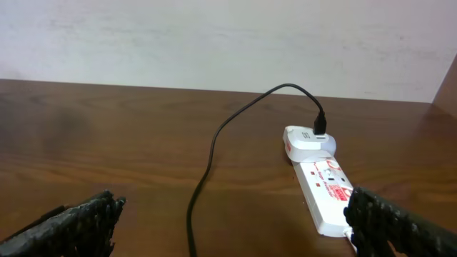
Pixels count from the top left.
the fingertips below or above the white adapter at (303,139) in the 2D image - below
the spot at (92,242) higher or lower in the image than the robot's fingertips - lower
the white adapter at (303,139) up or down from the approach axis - down
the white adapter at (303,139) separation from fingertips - 27.0 centimeters
